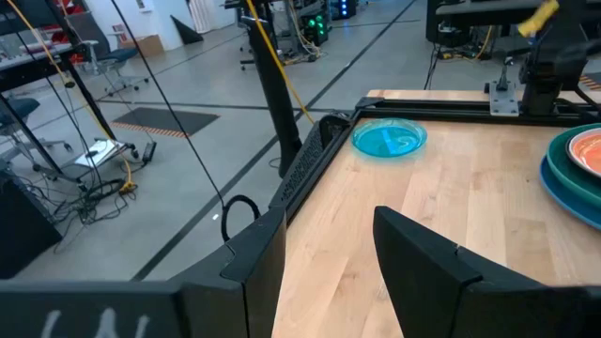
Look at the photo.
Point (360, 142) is 0 cm above the table.
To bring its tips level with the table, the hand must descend 27 cm.
